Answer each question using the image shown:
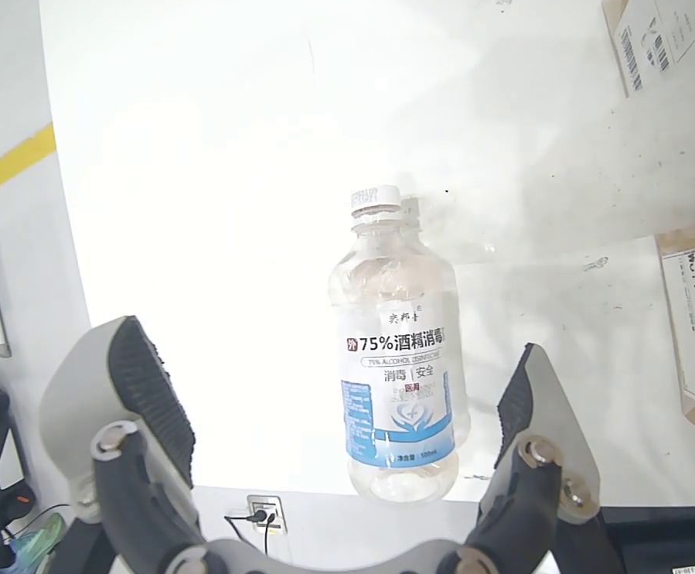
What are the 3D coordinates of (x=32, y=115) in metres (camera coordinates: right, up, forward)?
(-1.077, 0.592, 1.236)

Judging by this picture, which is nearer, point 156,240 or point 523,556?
point 523,556

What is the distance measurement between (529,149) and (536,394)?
170 millimetres

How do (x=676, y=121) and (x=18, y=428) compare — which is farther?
(x=18, y=428)

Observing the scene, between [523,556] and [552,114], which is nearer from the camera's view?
[523,556]

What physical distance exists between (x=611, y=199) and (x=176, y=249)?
308 mm

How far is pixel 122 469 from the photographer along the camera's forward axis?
73 mm

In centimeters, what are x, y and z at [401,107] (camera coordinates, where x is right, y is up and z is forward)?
(3.4, 11.3, 24.5)

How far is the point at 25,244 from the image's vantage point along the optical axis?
128.2cm

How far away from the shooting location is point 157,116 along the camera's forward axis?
12.32 inches

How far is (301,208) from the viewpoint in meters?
0.271

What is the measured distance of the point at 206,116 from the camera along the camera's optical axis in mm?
296

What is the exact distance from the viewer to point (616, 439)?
20.8cm

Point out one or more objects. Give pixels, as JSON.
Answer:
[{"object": "clear alcohol bottle", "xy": [400, 380]}]

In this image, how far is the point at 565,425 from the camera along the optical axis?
0.092 metres

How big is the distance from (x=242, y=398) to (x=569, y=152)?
0.281 metres

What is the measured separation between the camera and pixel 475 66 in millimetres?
229

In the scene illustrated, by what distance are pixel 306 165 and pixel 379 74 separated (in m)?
0.073
